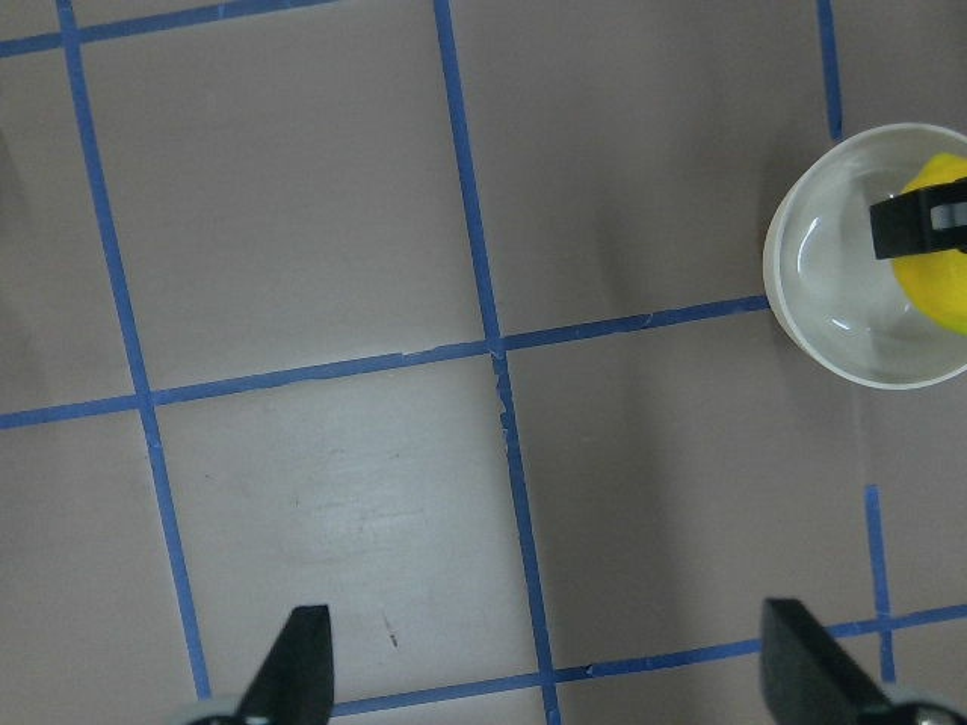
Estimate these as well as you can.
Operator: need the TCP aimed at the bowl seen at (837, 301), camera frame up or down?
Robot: up
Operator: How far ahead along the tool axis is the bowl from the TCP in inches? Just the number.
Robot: 12.3
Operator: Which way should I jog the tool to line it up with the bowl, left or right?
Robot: right
